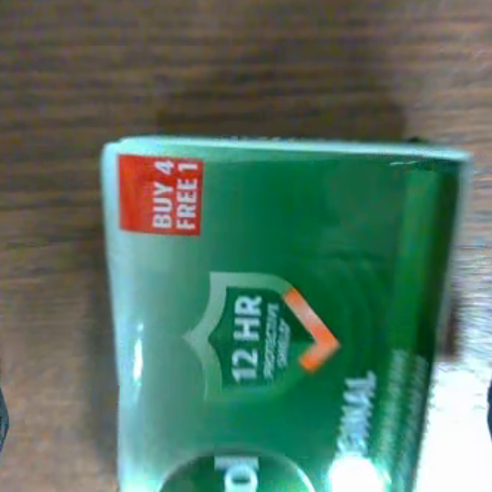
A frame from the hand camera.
1. sideways + vertical offset from gripper axis to the green Detol soap box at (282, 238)
Measure in cm.
0.7 right, 4.0 up
2. Tell me the distance from the viewpoint to the green Detol soap box. Measure in cm. Leave out the unit.
7.1
